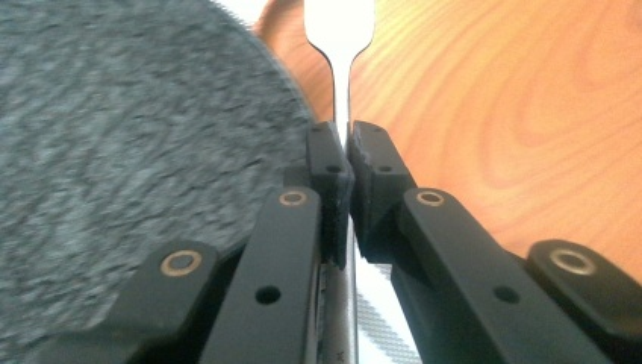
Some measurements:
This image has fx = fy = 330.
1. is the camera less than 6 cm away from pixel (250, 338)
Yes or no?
Yes.
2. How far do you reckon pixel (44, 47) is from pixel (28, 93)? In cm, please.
1.7 cm.
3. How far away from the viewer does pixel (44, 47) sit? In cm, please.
11.7 cm.
